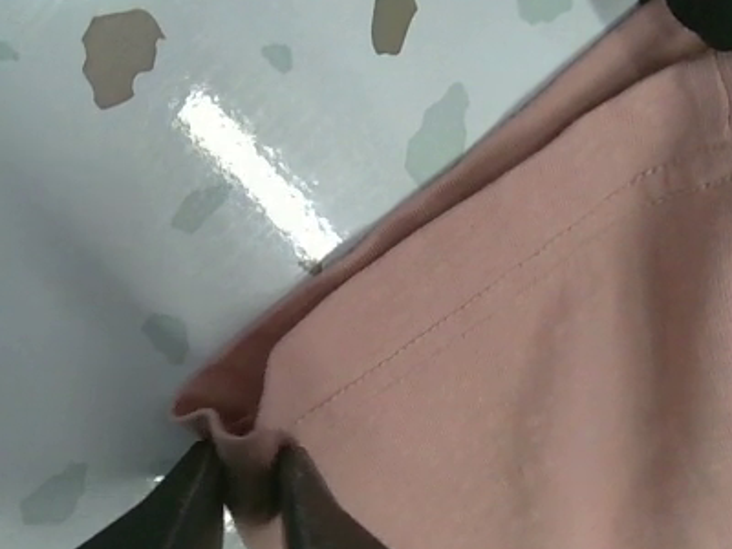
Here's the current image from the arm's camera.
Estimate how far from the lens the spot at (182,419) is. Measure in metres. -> Relative to the camera, the spot at (182,419) sits at a depth of 0.141 metres.
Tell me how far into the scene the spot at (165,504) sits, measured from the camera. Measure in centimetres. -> Relative to the camera, the spot at (165,504) sits at a depth of 10.1 centimetres.
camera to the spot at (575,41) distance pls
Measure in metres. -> From the viewpoint of this photo, the spot at (575,41) is 0.153 metres away.
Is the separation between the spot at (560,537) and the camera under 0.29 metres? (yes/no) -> Yes.
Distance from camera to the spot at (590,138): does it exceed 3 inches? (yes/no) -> Yes.
